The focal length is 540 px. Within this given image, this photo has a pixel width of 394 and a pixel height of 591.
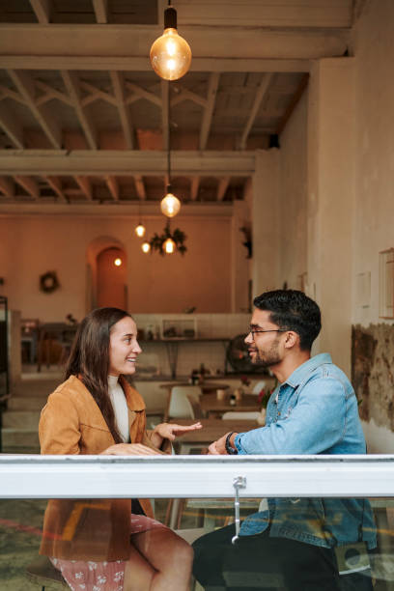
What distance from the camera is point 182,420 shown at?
402 centimetres

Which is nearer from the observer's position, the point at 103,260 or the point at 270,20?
the point at 270,20

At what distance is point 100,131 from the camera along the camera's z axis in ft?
28.4

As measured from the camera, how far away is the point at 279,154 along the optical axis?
8188 millimetres

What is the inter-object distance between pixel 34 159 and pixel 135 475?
805 centimetres

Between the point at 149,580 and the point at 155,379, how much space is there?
25.7ft

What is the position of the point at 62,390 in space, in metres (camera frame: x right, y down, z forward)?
(-0.45, 0.32, 1.82)

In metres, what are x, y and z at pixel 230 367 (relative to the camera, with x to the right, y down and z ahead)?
(0.59, 1.27, 9.59)

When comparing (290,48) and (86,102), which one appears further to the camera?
(86,102)

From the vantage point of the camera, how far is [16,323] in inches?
349

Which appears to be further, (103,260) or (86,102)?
(103,260)

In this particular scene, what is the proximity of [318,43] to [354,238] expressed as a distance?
1.69 m

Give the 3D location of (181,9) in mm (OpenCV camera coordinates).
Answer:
(-131, -2352, 4469)

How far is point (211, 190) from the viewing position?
13164 mm

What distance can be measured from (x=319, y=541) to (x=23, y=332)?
12518 millimetres

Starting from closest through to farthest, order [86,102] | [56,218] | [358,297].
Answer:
[358,297]
[86,102]
[56,218]

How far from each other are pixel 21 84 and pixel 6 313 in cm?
345

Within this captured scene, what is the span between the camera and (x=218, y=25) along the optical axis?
455cm

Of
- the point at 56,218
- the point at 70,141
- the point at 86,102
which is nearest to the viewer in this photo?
the point at 86,102

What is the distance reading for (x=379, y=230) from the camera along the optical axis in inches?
155

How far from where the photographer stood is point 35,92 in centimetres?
666

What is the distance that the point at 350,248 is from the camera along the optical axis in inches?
182

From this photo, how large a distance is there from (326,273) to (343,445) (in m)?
3.09
